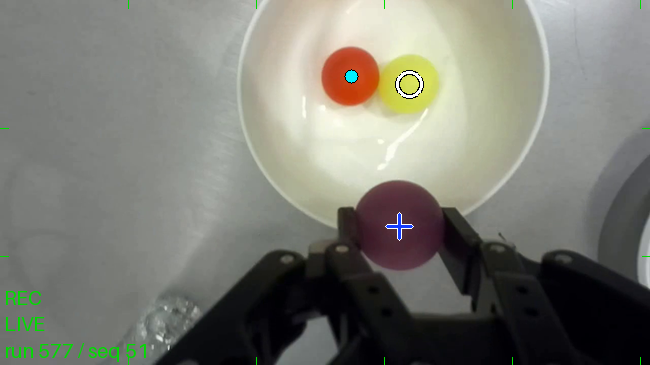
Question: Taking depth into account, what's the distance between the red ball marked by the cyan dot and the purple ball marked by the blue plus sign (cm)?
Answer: around 12.8 cm

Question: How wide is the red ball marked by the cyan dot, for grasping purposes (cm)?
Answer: around 3.7 cm

